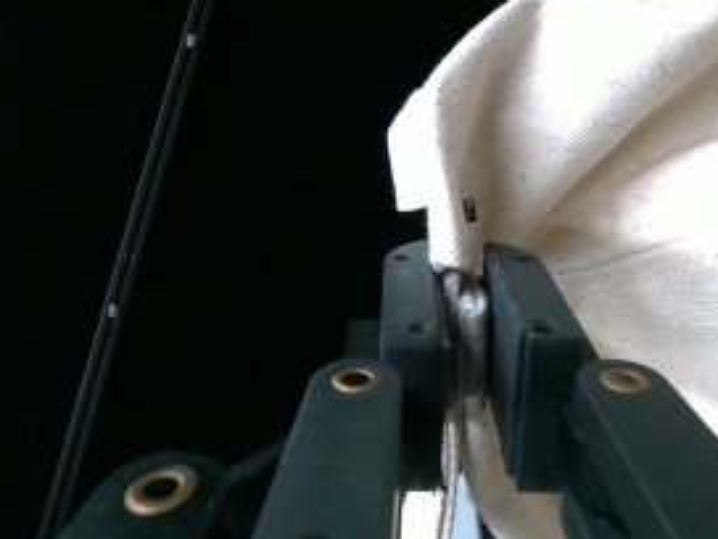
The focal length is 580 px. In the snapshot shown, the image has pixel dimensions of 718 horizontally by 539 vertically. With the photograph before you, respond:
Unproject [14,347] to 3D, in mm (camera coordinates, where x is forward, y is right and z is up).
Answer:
(1086, -614, -139)

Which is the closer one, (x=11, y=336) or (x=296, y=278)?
(x=11, y=336)

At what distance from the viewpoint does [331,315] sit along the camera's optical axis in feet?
4.216

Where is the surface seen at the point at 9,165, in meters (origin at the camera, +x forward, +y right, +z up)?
(1.040, -0.602, 0.182)

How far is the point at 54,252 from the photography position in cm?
108.5

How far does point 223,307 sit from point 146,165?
315 mm

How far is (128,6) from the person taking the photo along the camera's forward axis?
3.488 ft

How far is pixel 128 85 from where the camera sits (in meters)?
1.084

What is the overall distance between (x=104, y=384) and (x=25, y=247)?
29.0 centimetres

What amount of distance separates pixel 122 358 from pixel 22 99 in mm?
497

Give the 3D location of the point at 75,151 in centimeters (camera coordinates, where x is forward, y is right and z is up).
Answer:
(107.2, -50.8, 21.3)

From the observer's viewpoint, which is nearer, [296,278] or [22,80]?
[22,80]

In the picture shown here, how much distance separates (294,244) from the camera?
123.9 cm

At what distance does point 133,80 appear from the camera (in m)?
1.085

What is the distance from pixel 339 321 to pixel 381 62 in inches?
22.76

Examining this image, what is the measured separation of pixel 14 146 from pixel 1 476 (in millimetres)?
596

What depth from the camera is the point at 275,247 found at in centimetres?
122.7

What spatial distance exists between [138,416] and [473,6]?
1146 mm

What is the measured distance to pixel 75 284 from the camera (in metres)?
1.105

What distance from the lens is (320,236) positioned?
49.40 inches
